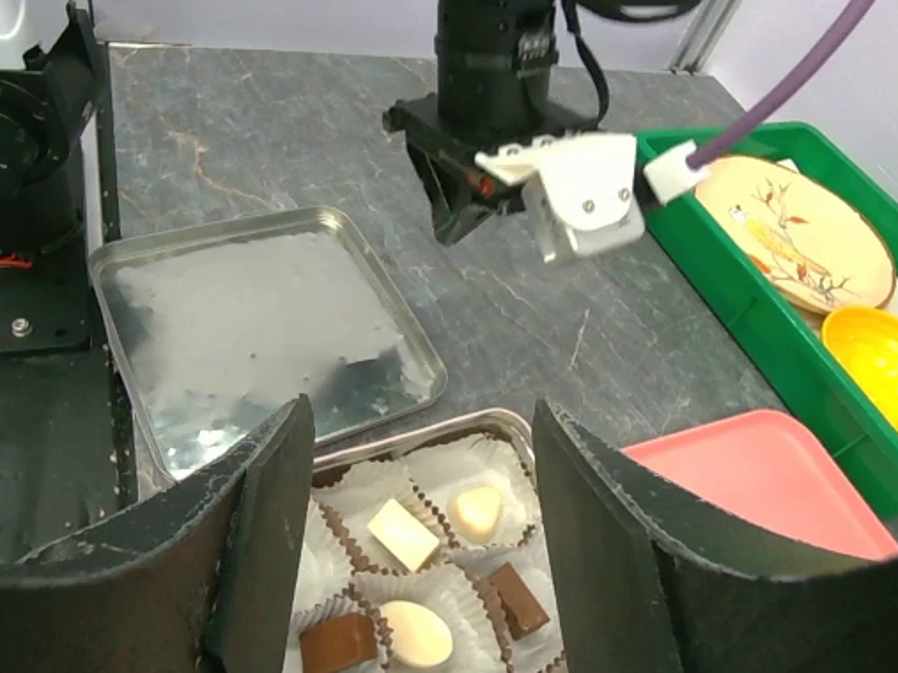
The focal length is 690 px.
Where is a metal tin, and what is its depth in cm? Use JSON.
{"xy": [245, 316], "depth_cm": 45.6}
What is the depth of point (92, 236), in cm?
46.7
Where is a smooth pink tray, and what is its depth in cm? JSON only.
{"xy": [760, 466], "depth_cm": 47.8}
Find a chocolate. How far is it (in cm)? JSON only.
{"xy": [339, 643], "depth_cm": 31.3}
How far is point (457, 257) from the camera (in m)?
0.54
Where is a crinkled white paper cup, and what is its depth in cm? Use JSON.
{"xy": [457, 466], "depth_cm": 40.1}
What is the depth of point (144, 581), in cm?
6.3
